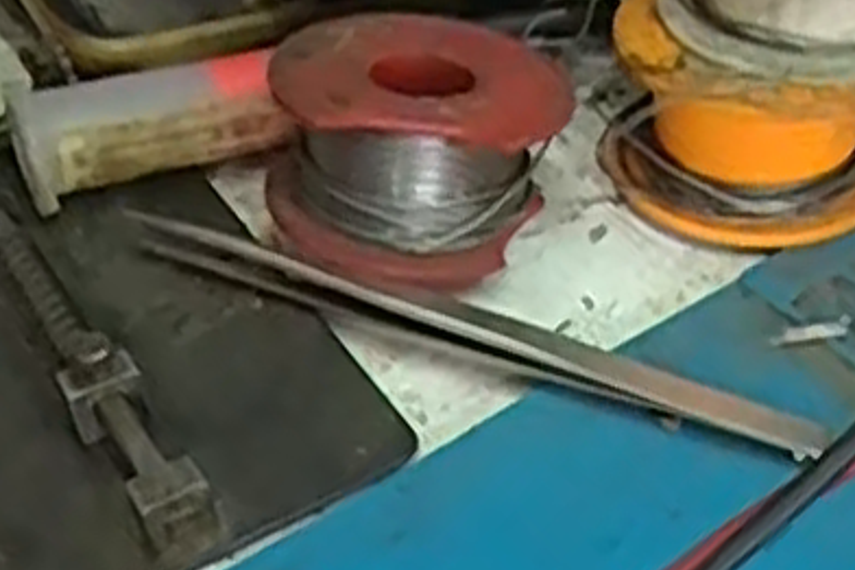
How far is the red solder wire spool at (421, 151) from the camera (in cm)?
25.2
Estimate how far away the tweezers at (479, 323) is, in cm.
23.9
